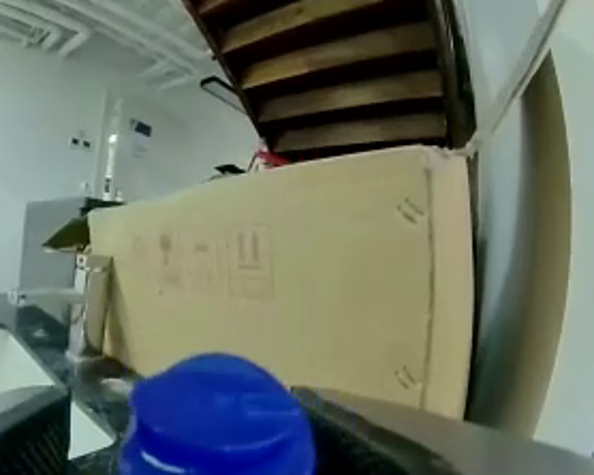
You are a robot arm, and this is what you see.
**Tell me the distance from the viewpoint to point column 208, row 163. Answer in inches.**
139.8 in.

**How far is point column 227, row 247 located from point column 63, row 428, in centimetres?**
25.8 cm.

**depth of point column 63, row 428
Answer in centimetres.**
6.3 cm.

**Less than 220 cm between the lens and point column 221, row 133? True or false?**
False.

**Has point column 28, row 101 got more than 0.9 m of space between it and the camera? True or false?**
True.

